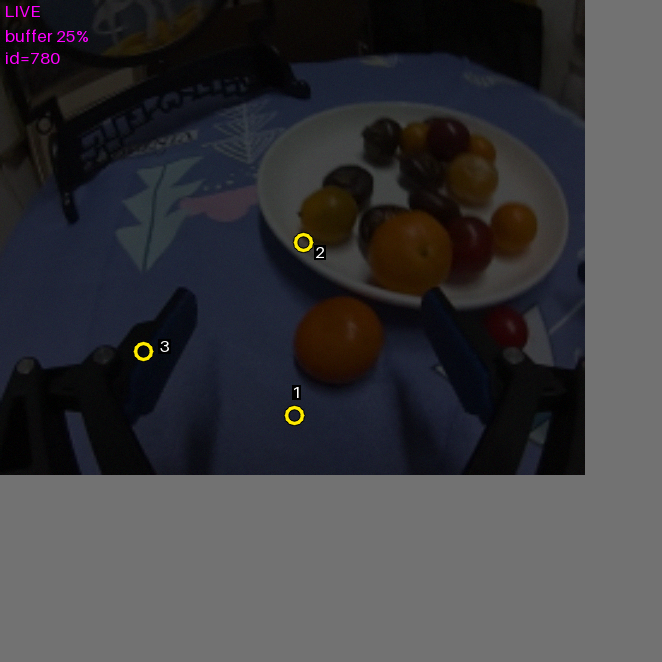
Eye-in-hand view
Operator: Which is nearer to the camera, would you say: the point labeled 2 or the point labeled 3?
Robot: point labeled 3
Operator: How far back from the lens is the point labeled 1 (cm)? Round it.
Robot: 14
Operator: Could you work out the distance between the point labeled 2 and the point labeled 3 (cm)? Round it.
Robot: 14
